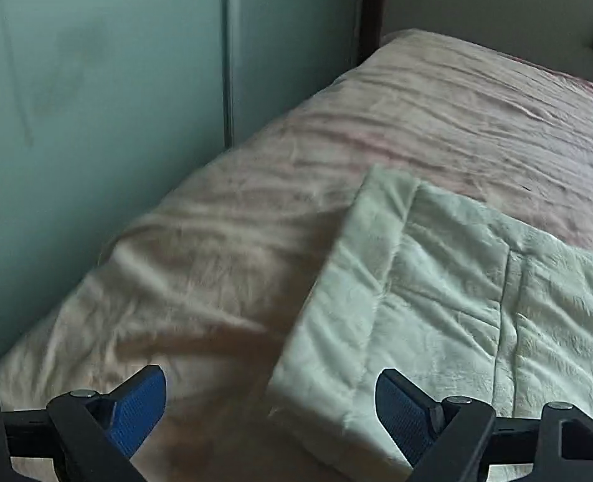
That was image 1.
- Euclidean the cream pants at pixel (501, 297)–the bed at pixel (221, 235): 17.1 cm
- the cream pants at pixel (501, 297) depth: 25.2 cm
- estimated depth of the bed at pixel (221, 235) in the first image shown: 27.8 cm
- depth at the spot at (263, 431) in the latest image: 19.4 cm
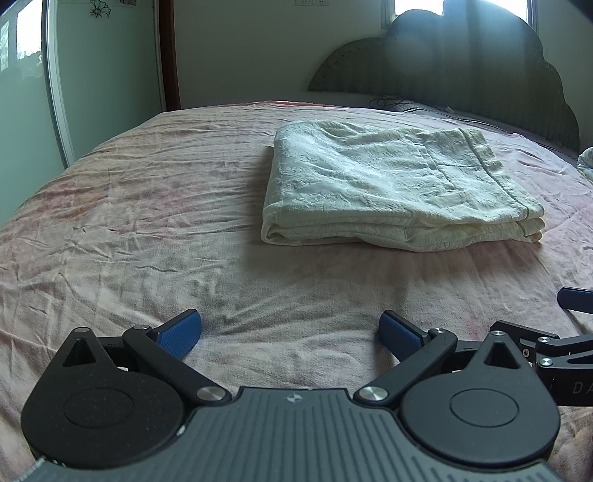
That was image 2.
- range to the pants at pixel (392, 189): 21.3 cm
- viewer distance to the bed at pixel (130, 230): 20.0 cm
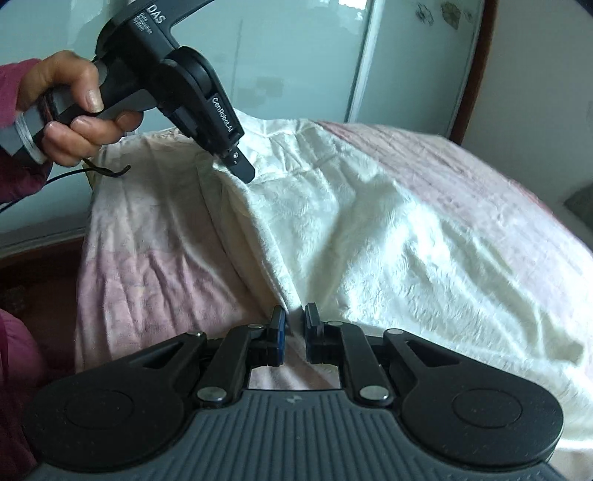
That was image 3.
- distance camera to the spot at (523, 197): 48.1 cm
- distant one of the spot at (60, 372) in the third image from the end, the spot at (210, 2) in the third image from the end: the spot at (210, 2) in the third image from the end
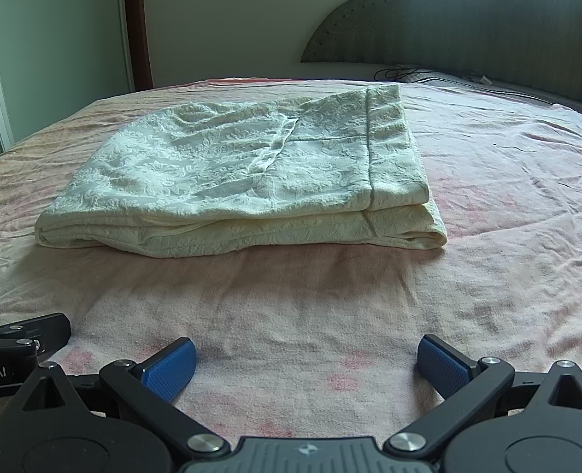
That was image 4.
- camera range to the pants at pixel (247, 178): 21.5 cm
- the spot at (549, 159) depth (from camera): 34.4 cm
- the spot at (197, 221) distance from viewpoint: 19.0 cm
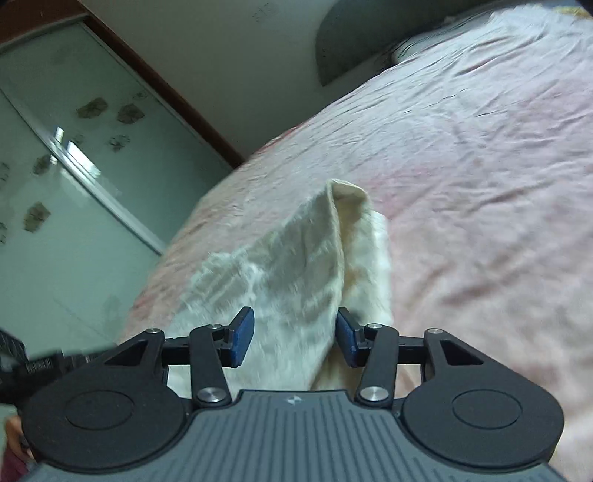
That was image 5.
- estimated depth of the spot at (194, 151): 148.1 cm
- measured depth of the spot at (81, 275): 81.7 cm
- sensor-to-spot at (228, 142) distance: 161.1 cm
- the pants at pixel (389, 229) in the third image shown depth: 22.3 cm
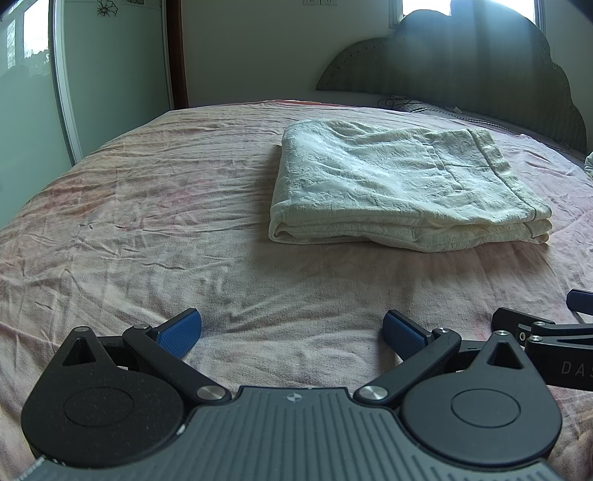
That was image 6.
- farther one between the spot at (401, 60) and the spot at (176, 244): the spot at (401, 60)
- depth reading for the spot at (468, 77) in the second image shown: 107.0 cm
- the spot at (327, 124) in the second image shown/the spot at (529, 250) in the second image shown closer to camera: the spot at (529, 250) in the second image shown
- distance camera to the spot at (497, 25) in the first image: 129.0 cm
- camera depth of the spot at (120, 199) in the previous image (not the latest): 104.5 cm
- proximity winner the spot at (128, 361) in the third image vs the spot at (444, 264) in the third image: the spot at (128, 361) in the third image
